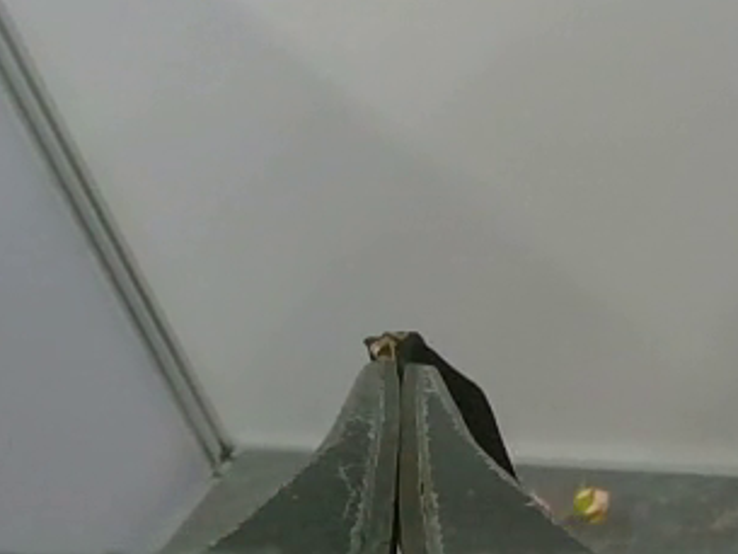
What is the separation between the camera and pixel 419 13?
31.06 inches

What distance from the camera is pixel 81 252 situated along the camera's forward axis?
3.631ft

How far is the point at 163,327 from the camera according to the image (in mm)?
1175

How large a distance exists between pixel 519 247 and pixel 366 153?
0.554ft

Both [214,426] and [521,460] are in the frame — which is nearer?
[521,460]

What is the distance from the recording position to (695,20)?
687mm

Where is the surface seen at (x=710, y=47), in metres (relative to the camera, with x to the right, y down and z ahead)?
(0.256, -0.173, 0.693)

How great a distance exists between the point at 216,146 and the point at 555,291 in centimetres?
37.5

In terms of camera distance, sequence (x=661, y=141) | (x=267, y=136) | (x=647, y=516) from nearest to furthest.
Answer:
(x=661, y=141), (x=647, y=516), (x=267, y=136)

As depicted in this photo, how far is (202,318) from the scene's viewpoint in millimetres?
1140

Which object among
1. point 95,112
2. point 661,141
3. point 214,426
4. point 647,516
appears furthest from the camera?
point 214,426

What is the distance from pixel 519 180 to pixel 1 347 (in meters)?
0.574

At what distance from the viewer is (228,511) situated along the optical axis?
1105mm

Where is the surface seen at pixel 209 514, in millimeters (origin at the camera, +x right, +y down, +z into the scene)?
(-185, 276, 1116)

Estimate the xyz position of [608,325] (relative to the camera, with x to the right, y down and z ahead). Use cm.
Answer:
(22.4, 4.5, 87.4)

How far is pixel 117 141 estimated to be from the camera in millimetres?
1042

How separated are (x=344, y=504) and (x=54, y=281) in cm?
104.3

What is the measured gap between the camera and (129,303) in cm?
114.7

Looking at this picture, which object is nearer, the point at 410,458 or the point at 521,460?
the point at 410,458

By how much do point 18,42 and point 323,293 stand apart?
426 millimetres

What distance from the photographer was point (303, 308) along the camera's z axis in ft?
3.452

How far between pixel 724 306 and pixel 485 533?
782 mm
